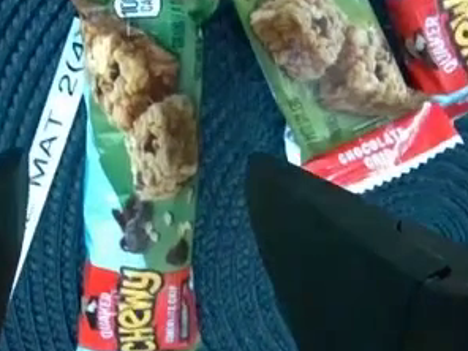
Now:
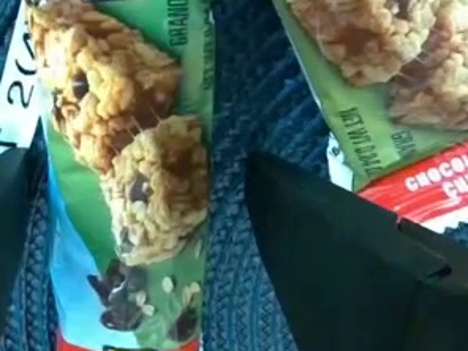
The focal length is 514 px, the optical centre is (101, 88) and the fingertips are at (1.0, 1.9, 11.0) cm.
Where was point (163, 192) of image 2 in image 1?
[166, 148]
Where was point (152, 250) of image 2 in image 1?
[158, 190]
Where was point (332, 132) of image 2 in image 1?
[285, 117]
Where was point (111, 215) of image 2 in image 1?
[131, 163]
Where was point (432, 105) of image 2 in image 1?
[348, 96]
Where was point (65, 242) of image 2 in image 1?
[96, 186]
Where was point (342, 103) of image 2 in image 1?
[289, 94]
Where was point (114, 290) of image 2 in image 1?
[130, 220]
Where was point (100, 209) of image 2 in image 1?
[123, 159]
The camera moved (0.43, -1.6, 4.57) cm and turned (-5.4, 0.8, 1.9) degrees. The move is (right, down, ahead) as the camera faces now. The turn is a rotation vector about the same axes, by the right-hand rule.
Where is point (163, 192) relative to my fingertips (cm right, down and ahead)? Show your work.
In image 1: (166, 148)
Lens distortion: small
Corrected for the turn = (166, 148) rotated by (5.4, -0.8, -1.9) degrees = (159, 97)
Shift in y = 97 − 192 = -95 px
Pixels from centre = 97 − 88 = 9 px
Depth = (focal length × move down − pixels from centre × move ahead) ÷ shift = (514 × (-1.6) − 9 × 4.57) ÷ (-95) = (-822.4 − 41.13) ÷ (-95) = -863.53 ÷ (-95) = 9.1 cm
Right of the camera = (x − centre x) × depth ÷ focal length = (163 − 101) × 9.1 ÷ 514 = 1.1 cm
Down from the camera = (y − centre y) × depth ÷ focal length = (192 − 88) × 9.1 ÷ 514 = 1.8 cm
From the fingertips = (right, down, depth) − fingertips = (1.1, 1.8, 9.1) − (1.0, 1.9, 11.0) = (0.1, -0.1, -1.9) cm
Between the fingers? yes
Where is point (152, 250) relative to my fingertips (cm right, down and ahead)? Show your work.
In image 1: (158, 190)
Lens distortion: small
Corrected for the turn = (158, 190) rotated by (5.4, -0.8, -1.9) degrees = (153, 139)
Shift in y = 139 − 250 = -111 px
Pixels from centre = 139 − 88 = 51 px
Depth = (focal length × move down − pixels from centre × move ahead) ÷ shift = (514 × (-1.6) − 51 × 4.57) ÷ (-111) = (-822.4 − 233.07) ÷ (-111) = -1055.47 ÷ (-111) = 9.5 cm
Right of the camera = (x − centre x) × depth ÷ focal length = (152 − 101) × 9.5 ÷ 514 = 0.9 cm
Down from the camera = (y − centre y) × depth ÷ focal length = (250 − 88) × 9.5 ÷ 514 = 3.0 cm
From the fingertips = (right, down, depth) − fingertips = (0.9, 3.0, 9.5) − (1.0, 1.9, 11.0) = (-0.1, 1.1, -1.5) cm
Between the fingers? yes
